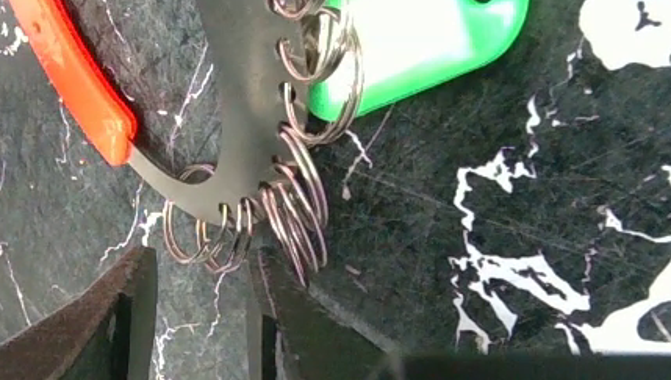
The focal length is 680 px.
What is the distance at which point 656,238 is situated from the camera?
10.6cm

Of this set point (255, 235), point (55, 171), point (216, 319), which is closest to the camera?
point (255, 235)

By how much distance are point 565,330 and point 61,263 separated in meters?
0.17

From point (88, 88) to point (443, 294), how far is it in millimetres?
100

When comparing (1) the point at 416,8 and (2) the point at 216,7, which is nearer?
(1) the point at 416,8

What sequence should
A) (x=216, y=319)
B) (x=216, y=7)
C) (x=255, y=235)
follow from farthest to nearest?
(x=216, y=319) > (x=255, y=235) > (x=216, y=7)

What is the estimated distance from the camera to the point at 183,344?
0.648ft

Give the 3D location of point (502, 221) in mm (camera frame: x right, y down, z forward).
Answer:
(27, 5, 120)

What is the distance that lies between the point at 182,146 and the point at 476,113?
0.249 ft

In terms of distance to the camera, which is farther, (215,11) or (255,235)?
(255,235)

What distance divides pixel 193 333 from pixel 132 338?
0.07 m

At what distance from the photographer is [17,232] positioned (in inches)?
9.35

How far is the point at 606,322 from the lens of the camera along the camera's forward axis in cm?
11.6

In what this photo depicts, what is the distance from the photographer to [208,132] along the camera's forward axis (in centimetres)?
15.3

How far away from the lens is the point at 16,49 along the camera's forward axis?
189mm

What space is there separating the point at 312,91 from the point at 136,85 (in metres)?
0.06

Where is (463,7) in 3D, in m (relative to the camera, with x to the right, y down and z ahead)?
(0.018, -0.027, 0.102)

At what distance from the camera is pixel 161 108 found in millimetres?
160

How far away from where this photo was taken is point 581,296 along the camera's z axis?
0.383 ft

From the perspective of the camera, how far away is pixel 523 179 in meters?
0.11

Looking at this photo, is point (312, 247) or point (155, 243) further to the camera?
point (155, 243)

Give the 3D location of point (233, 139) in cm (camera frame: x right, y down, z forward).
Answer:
(-2.2, -1.1, 14.5)

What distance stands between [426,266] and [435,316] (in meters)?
0.01
